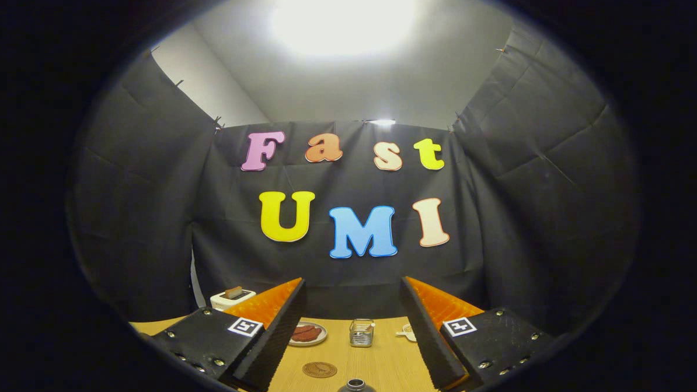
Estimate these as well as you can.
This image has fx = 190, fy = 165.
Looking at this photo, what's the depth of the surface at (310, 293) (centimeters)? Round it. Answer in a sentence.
I'd say 79 cm.

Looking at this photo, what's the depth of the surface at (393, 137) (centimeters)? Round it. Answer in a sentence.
I'd say 115 cm.

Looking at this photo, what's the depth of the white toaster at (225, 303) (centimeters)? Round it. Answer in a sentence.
I'd say 46 cm.

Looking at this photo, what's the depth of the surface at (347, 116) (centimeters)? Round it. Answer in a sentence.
I'd say 275 cm.

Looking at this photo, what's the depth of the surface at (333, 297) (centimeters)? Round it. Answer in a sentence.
I'd say 78 cm.

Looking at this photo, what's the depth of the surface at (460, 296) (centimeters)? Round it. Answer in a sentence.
I'd say 66 cm.

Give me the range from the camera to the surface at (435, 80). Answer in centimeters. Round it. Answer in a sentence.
The depth is 180 cm.

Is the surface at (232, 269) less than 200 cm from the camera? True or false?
True.

